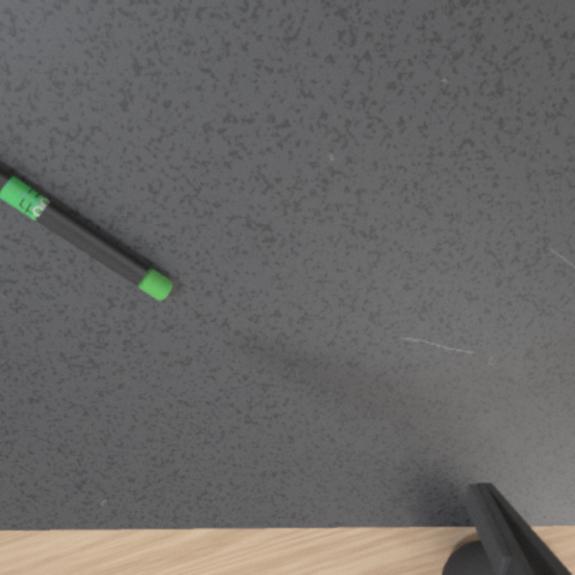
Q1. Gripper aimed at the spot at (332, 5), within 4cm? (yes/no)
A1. No

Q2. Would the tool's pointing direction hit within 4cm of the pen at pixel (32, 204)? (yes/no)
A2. No

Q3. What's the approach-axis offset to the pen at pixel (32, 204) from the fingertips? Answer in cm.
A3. 8.1

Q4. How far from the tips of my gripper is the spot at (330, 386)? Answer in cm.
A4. 11.1

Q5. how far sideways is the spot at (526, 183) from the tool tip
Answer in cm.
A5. right by 9.6

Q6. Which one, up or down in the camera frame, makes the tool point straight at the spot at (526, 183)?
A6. up

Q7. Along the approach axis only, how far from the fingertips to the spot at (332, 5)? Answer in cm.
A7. 8.5

